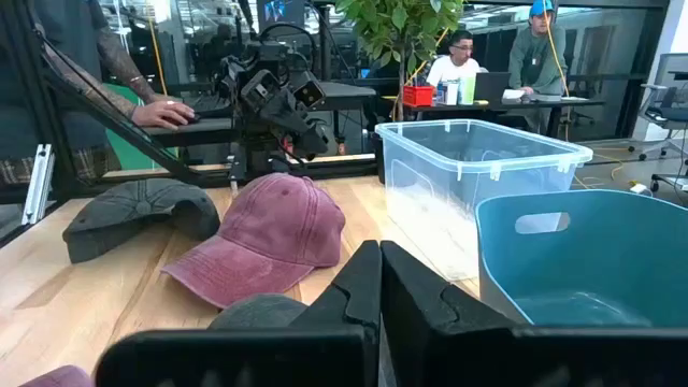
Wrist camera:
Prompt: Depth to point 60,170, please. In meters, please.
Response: about 0.644 m

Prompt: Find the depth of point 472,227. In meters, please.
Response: about 0.386 m

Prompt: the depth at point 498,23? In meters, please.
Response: about 3.683 m

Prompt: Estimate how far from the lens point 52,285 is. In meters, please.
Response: about 0.405 m

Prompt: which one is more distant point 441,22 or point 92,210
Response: point 441,22

